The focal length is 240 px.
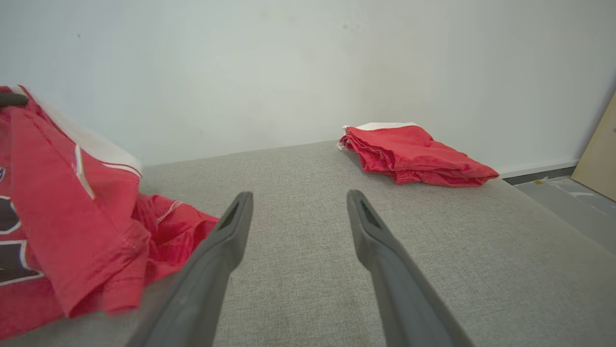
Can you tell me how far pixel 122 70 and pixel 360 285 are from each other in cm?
64.9

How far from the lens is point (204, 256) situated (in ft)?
0.25

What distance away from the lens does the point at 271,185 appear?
0.32 m

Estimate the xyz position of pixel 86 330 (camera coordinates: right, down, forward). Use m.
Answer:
(-0.174, 0.110, 0.174)

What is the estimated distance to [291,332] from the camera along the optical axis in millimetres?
169

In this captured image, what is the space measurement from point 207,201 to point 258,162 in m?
0.12

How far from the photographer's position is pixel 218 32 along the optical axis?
1.635ft

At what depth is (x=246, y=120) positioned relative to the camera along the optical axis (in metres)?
0.60

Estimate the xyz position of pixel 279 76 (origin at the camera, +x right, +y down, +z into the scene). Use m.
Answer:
(-0.068, -0.273, 0.558)

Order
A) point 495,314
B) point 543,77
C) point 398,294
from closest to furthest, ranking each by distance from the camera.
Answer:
point 398,294 < point 495,314 < point 543,77

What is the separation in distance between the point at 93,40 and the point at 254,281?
0.63 m

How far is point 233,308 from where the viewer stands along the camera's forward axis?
0.607ft

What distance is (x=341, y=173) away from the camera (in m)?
0.34

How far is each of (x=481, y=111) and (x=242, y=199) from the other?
818 millimetres

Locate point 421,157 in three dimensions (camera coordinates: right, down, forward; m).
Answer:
(0.136, -0.039, 0.278)

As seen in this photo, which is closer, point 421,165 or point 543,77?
point 421,165

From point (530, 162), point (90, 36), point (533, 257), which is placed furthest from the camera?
point (530, 162)

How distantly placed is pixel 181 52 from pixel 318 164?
0.41 meters

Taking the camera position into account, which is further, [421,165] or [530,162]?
[530,162]

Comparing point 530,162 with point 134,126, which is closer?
point 134,126

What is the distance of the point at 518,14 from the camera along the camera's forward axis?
0.56 meters

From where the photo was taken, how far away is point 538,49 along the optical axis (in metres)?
0.61

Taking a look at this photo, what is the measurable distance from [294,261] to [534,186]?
3.560 feet
